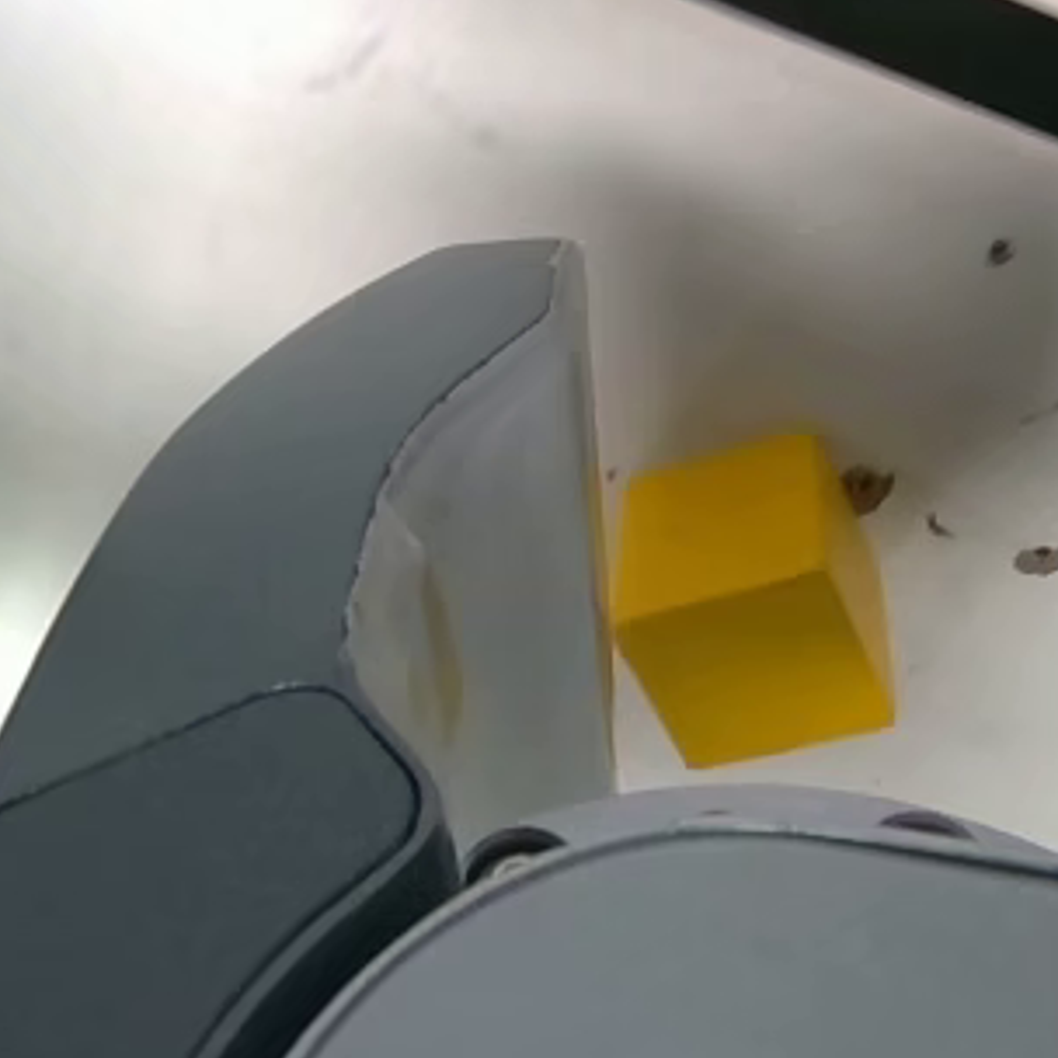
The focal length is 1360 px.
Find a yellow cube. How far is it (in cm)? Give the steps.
Location: (749, 589)
Edge pixels: (713, 457), (779, 749)
Apparent span = √((779 - 713)² + (749 - 457)²) = 299 px
Actual span ≈ 5.4 cm
Depth = focal length × actual span / apparent span = 1360 × 5.4 / 299 = 24.6 cm
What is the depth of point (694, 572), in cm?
23.3
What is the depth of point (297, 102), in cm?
22.6
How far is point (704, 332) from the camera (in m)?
0.244
